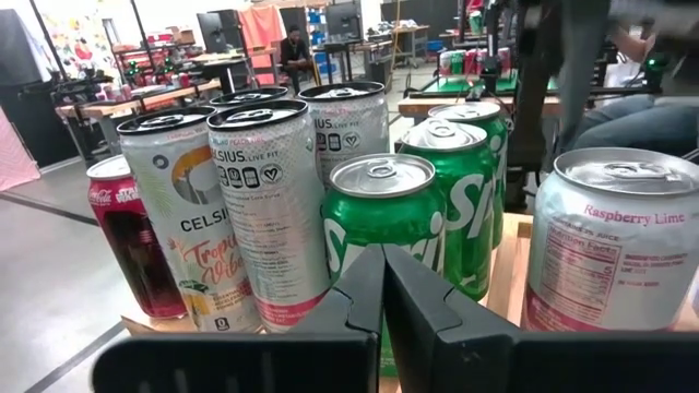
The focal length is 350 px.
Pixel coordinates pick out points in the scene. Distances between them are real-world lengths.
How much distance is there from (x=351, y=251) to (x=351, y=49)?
17.519ft

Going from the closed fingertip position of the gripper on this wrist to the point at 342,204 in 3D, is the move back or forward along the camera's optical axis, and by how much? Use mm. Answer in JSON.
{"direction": "forward", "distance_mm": 61}

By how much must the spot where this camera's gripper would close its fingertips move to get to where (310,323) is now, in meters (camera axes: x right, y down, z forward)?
(-0.017, 0.002, -0.049)

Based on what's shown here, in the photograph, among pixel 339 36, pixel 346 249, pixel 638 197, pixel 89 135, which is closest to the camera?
pixel 638 197

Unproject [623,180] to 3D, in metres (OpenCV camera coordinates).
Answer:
(0.110, -0.008, 0.143)

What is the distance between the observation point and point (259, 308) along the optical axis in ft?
0.737

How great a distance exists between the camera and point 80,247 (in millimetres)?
2516

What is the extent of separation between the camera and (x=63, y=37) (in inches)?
138.51

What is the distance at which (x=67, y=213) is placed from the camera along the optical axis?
3.074 metres

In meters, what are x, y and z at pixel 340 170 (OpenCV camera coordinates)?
(-0.006, -0.015, 0.186)

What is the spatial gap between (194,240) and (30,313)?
7.996 feet

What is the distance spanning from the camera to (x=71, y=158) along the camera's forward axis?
400.3cm

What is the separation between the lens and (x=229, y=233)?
0.214 metres

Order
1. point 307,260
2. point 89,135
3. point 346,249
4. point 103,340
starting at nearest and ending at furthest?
point 346,249 < point 307,260 < point 103,340 < point 89,135

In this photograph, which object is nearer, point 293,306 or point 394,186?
point 394,186

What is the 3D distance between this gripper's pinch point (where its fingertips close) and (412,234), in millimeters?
56

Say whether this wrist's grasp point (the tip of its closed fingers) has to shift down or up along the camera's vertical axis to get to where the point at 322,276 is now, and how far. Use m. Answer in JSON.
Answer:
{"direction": "down", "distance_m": 0.027}

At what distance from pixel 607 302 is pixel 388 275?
0.389 ft

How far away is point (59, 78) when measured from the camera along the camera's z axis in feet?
10.802

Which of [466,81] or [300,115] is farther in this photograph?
[466,81]

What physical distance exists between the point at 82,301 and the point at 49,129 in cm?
287.0

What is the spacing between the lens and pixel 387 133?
0.223 m

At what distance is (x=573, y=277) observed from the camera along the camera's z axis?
154mm

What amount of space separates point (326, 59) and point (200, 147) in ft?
17.160

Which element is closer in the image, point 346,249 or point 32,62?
point 346,249

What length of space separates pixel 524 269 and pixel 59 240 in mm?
3337

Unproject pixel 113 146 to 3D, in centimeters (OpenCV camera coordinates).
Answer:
(-213.9, -47.1, 314.2)
